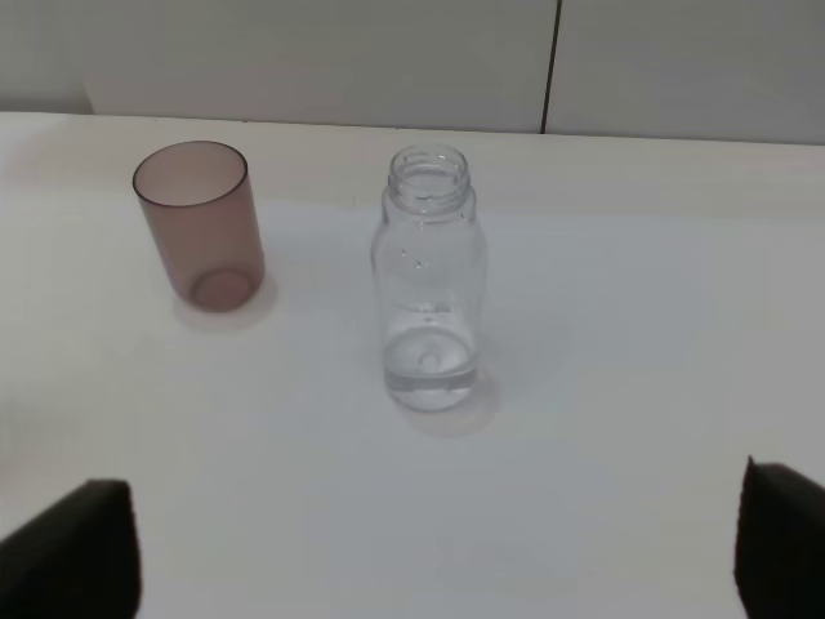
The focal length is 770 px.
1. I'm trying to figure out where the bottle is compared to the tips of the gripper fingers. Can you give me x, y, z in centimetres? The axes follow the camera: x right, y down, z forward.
[0.7, -5.1, 28.5]
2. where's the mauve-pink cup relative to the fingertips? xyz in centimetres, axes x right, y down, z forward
[-13.2, -8.4, 35.5]
